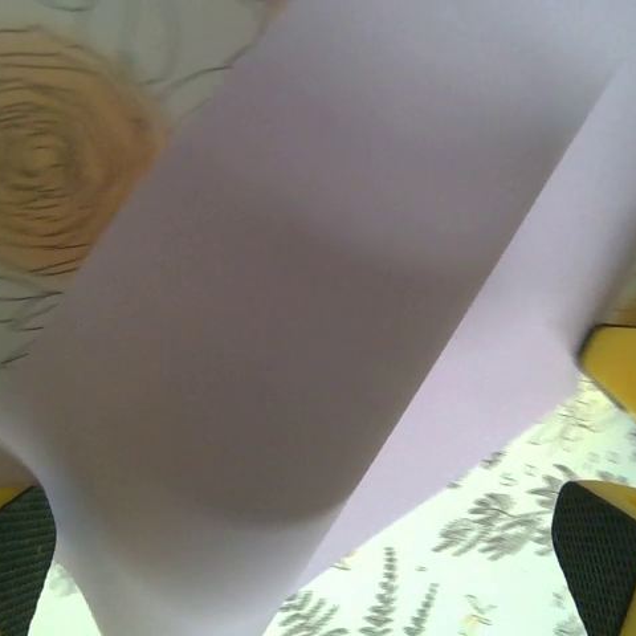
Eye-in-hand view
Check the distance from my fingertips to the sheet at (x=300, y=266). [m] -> 0.048
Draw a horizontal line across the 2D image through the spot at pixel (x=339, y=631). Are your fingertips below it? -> no
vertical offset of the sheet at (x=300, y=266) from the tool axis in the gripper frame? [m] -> 0.034 up
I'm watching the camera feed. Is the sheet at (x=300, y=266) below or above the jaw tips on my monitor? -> above
